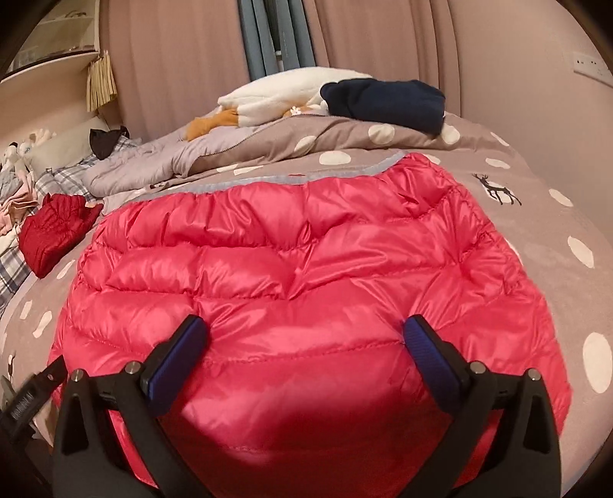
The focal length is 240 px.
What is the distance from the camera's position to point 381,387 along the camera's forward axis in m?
0.084

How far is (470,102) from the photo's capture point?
0.846m

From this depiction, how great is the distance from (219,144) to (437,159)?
1.601 feet

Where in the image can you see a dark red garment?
(53, 229)

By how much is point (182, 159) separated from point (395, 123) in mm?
541

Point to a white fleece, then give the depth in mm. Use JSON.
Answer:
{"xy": [276, 95], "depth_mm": 577}

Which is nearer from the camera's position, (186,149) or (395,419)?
(395,419)

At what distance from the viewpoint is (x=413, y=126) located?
1.479 feet

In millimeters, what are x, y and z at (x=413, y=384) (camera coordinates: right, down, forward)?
(47, 59, 84)

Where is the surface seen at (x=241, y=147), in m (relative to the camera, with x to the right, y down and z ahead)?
(-0.146, -0.231, 0.474)

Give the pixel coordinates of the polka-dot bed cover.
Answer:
(555, 229)

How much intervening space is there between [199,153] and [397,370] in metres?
0.586

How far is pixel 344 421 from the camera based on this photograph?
0.076 metres

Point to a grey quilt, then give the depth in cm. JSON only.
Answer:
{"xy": [153, 164], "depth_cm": 60.9}

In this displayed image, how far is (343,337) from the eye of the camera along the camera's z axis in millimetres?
104

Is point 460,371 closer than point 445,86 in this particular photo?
Yes

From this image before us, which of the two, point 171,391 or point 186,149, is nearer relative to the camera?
point 171,391

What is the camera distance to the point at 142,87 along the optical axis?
3.092 feet

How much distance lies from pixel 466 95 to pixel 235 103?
1.195 m

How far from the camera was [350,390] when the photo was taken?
84 mm

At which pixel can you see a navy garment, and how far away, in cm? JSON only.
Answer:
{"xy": [387, 100], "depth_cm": 44.9}

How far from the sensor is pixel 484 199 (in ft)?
0.870
